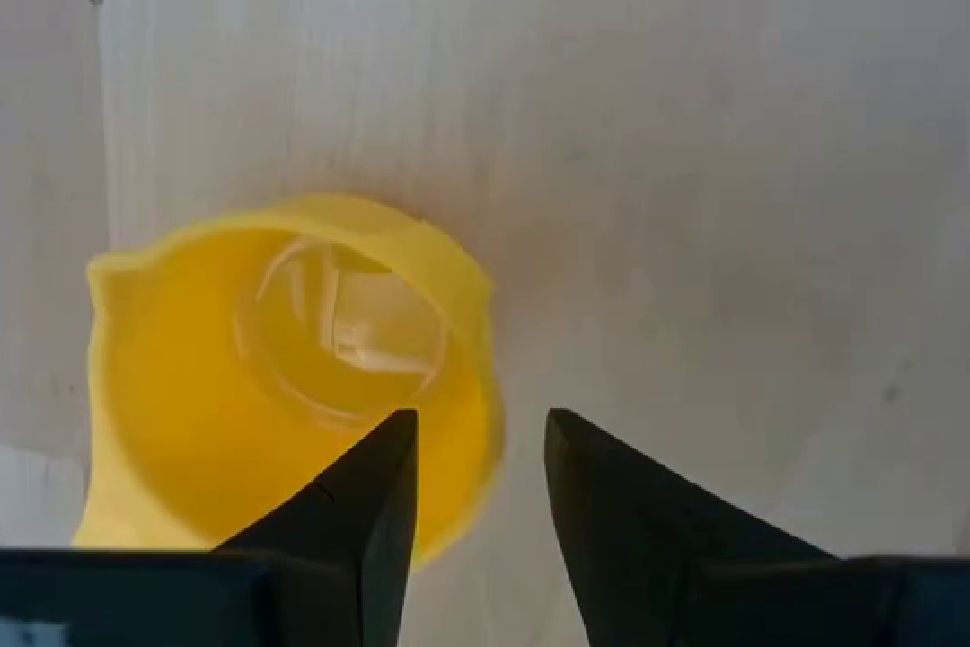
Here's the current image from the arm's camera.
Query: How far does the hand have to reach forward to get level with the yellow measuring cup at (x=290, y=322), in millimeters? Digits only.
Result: 47
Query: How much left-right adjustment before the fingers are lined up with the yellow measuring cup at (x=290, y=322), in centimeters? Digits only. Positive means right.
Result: -4.5
